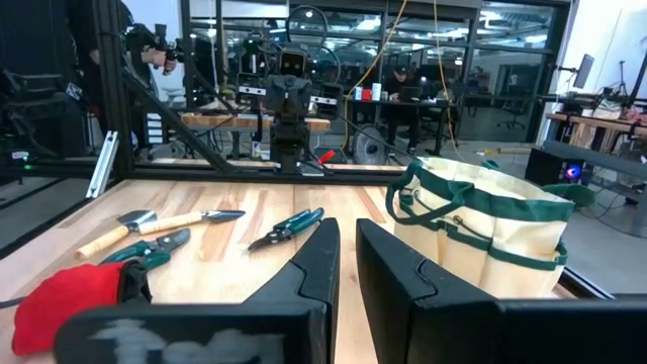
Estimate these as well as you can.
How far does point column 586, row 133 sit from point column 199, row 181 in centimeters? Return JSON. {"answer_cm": 383.4}
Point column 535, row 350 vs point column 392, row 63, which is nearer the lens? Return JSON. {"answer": "point column 535, row 350"}
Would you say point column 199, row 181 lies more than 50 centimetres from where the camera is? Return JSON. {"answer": true}
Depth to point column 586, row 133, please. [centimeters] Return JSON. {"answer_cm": 321.8}
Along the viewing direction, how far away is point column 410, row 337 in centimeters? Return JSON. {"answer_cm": 6.2}
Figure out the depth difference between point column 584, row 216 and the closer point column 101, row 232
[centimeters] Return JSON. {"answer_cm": 249.9}
